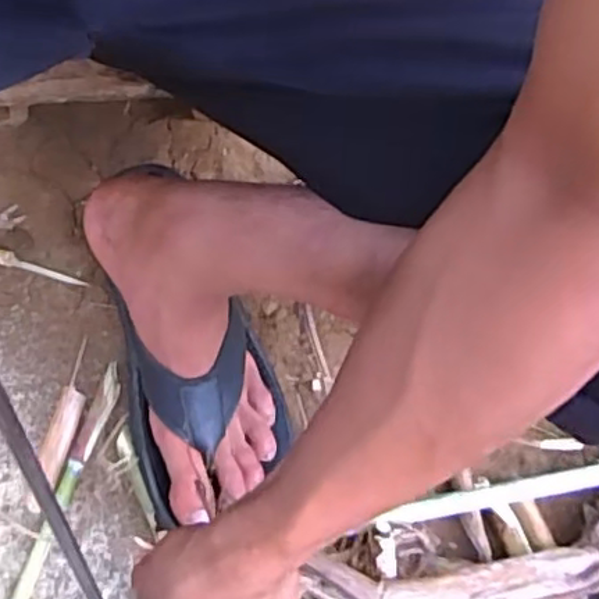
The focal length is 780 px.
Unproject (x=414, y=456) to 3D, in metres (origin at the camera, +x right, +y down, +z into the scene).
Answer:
(0.043, 0.061, 0.331)

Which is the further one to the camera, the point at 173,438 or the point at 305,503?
the point at 173,438

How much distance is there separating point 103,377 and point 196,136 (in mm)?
213

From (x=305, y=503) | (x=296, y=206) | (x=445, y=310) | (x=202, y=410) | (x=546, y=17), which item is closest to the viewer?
(x=546, y=17)

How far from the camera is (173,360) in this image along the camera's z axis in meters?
0.500

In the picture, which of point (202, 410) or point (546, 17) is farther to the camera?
point (202, 410)

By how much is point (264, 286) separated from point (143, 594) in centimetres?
17.8

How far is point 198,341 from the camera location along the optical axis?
501mm

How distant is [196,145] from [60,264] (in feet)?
0.491

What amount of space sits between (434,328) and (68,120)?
427 mm

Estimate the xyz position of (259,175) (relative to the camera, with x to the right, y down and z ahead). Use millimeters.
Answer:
(-35, -102, 635)

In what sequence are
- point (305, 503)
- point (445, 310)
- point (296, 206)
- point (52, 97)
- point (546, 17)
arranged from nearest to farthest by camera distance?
point (546, 17) < point (445, 310) < point (305, 503) < point (296, 206) < point (52, 97)

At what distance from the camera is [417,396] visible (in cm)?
31.7

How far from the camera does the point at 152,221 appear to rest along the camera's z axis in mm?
490

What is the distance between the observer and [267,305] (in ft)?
2.019

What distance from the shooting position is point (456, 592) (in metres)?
0.528

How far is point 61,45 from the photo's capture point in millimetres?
394

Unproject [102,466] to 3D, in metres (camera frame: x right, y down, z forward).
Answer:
(-0.141, 0.117, 0.550)

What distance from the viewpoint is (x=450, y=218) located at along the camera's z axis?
31.6 centimetres

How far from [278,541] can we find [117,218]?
0.795 feet

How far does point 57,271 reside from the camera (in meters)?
0.597

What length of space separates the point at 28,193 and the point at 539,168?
43.9 cm

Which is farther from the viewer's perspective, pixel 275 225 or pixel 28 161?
pixel 28 161
